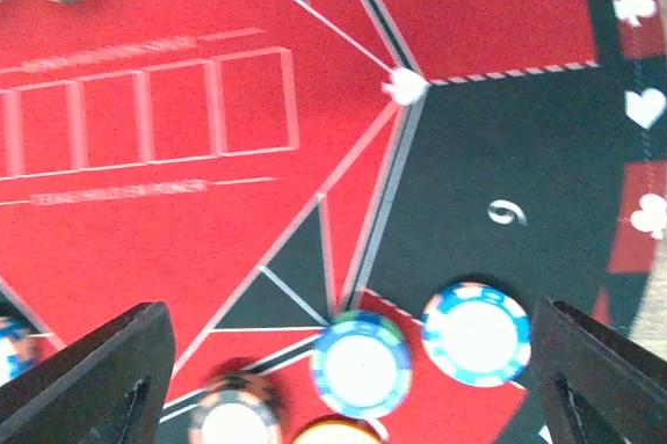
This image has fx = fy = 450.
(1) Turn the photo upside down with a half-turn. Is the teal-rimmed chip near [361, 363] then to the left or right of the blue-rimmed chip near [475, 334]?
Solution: right
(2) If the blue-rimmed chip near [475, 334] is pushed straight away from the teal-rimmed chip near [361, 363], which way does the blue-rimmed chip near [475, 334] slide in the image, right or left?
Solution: right
